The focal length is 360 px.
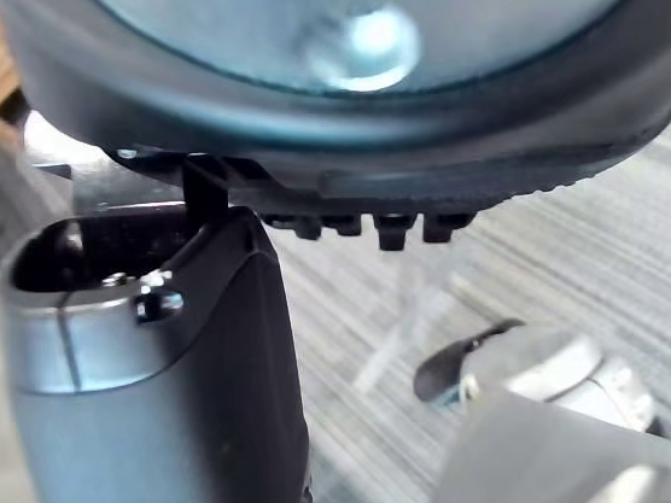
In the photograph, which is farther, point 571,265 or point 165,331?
point 571,265

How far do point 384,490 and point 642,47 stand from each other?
2.107 feet

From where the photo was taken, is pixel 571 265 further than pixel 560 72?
Yes

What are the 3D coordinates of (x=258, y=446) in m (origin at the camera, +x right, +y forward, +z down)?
(-0.014, 0.065, 0.035)

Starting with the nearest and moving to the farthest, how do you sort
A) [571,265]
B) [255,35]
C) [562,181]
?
[255,35], [562,181], [571,265]

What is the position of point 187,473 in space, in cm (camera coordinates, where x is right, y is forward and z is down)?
(-2.3, 5.5, 3.4)

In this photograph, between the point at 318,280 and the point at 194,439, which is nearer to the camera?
the point at 194,439

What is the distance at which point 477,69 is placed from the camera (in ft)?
0.16

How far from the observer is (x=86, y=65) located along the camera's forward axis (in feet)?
0.15

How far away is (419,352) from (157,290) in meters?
0.58

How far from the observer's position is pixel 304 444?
0.09 m

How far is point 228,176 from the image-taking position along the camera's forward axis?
66 millimetres

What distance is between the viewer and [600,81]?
5.2cm

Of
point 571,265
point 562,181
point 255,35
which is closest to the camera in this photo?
point 255,35

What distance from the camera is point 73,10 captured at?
0.04 metres

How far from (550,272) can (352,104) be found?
61.0 cm

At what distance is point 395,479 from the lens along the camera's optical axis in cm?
55.5

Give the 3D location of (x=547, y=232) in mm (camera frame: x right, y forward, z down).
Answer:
(333, 577, -30)

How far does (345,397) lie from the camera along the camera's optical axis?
603 mm

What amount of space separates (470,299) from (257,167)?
572 mm

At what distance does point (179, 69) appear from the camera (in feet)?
0.16

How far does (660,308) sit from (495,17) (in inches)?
25.74

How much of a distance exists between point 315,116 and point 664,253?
678 mm
